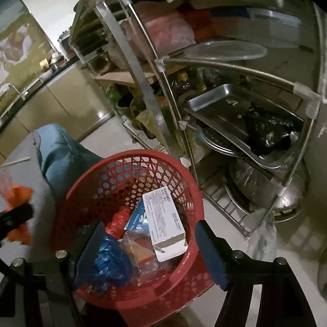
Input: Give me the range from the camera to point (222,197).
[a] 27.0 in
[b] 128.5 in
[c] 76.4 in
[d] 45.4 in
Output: a
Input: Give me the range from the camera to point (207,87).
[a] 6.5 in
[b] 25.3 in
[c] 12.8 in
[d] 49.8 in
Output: b
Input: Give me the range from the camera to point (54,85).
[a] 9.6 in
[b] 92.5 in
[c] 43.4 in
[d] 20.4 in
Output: c
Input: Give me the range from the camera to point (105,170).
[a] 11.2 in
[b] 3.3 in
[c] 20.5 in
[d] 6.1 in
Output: a
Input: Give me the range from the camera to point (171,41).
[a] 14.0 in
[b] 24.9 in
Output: a
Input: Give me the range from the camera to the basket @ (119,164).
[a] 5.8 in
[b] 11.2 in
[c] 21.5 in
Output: b
